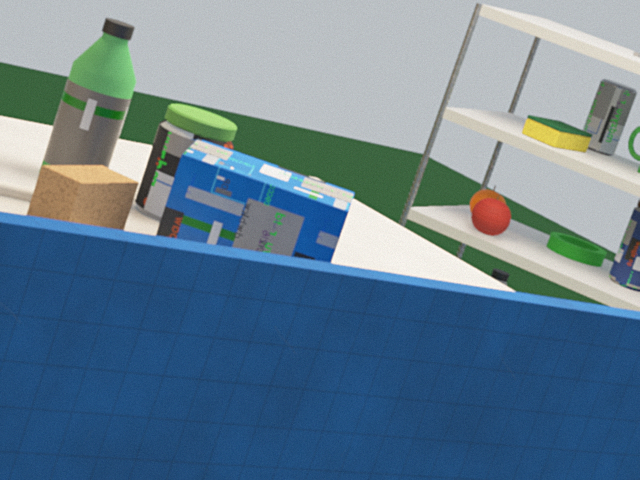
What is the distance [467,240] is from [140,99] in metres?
3.979

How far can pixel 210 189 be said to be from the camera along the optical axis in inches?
63.01

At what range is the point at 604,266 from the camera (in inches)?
124.60

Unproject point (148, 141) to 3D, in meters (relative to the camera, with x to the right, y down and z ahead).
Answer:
(-0.570, -0.328, 6.078)

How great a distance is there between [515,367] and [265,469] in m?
0.192

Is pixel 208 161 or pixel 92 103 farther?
pixel 92 103

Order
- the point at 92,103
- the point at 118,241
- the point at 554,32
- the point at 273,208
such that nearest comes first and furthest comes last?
1. the point at 118,241
2. the point at 273,208
3. the point at 92,103
4. the point at 554,32

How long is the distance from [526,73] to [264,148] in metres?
3.477

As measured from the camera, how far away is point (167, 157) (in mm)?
1756

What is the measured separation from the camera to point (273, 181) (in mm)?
1614

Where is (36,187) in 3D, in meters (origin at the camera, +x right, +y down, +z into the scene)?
(-0.247, -0.046, 1.592)

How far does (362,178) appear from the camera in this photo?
681.2 cm

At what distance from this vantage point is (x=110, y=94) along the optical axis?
5.779 ft

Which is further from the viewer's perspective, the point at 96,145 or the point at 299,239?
the point at 96,145

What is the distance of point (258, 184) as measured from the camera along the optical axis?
5.239ft

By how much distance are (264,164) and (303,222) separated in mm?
105

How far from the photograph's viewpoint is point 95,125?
5.793ft
